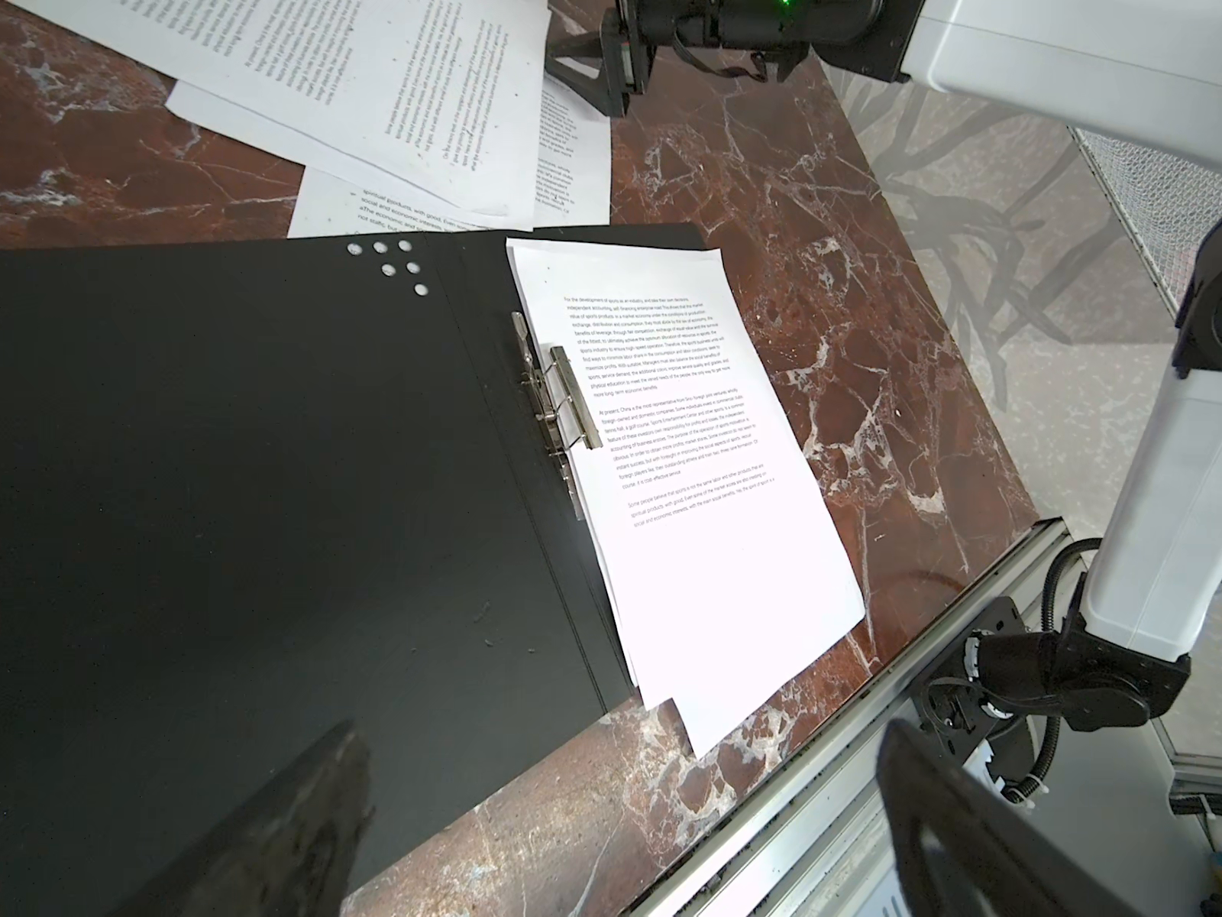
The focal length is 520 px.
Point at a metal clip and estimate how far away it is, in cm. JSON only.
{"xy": [551, 406], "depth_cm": 34.0}
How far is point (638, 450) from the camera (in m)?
0.369
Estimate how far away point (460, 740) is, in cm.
26.1
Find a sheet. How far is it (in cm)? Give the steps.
Position in the image: (734, 587)
Edge pixels: (604, 246), (770, 695)
Size in the image = sqrt((770 - 604)^2 + (695 - 246)^2) = 479 px
True size ≈ 34.1 cm
Distance from the camera = focal length * true size / size in the image = 520 * 34.1 / 479 = 37.0 cm
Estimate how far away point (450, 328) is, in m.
0.327
